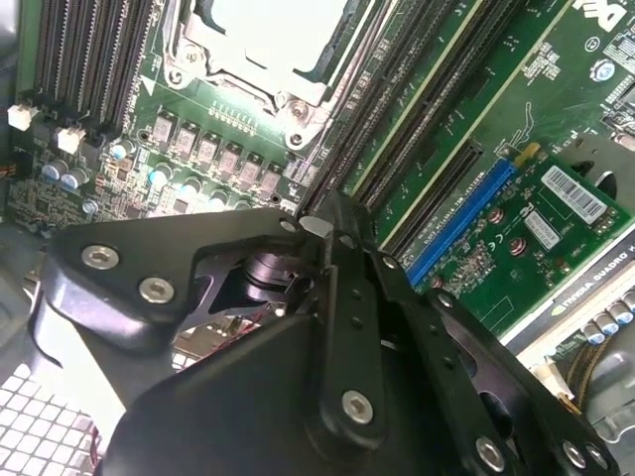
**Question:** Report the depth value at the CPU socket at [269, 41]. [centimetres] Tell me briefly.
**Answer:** Around 14.7 centimetres.

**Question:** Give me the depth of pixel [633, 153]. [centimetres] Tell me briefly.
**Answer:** 12.0 centimetres from the camera.

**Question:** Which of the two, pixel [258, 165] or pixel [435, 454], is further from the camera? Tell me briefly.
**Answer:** Pixel [258, 165], by depth.

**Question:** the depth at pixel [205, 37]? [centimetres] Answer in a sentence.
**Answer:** I'd estimate 14.8 centimetres.

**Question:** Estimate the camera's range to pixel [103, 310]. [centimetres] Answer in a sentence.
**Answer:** It's roughly 6.8 centimetres from the lens.

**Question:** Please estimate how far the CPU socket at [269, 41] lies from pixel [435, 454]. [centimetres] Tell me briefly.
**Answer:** Estimated: 14.2 centimetres.

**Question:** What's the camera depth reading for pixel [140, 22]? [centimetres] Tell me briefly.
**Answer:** Around 15.1 centimetres.

